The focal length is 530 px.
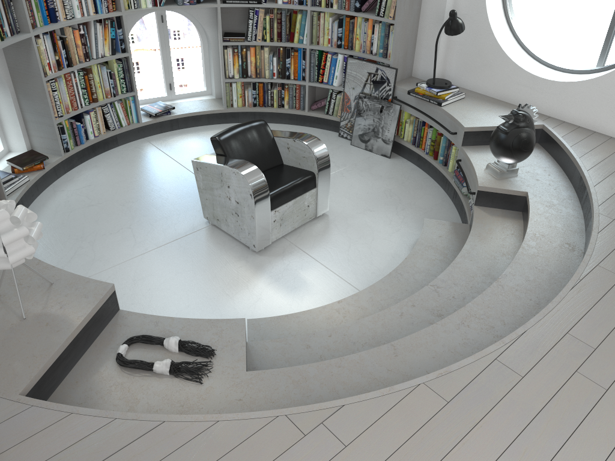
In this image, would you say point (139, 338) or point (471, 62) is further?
point (471, 62)

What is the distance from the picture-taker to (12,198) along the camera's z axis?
426 cm

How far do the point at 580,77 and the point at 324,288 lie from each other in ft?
9.20

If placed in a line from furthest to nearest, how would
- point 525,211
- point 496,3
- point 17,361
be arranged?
point 496,3, point 525,211, point 17,361

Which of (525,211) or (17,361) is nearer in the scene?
(17,361)

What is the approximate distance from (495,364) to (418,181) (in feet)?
9.49

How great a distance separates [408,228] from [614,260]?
167cm

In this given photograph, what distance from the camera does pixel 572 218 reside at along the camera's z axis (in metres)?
3.59

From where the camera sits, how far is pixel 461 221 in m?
4.45

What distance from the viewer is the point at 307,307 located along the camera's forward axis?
355cm

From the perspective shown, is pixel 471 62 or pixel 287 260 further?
pixel 471 62

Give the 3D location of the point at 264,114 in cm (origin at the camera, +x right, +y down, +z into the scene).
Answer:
(-48, -113, 598)

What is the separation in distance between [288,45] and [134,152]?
1927mm

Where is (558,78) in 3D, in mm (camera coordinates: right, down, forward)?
(2123, -1146, 4496)

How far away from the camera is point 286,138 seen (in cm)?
427

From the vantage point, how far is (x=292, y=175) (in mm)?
4171

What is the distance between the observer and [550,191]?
388cm

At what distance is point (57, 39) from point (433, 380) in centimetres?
427

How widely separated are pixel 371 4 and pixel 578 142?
227 cm

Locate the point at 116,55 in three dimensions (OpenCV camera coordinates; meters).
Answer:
(-1.82, -1.52, 5.07)

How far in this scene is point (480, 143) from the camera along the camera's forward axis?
14.7 ft

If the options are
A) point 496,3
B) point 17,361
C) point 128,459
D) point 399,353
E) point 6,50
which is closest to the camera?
point 128,459

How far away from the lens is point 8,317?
2.45 m
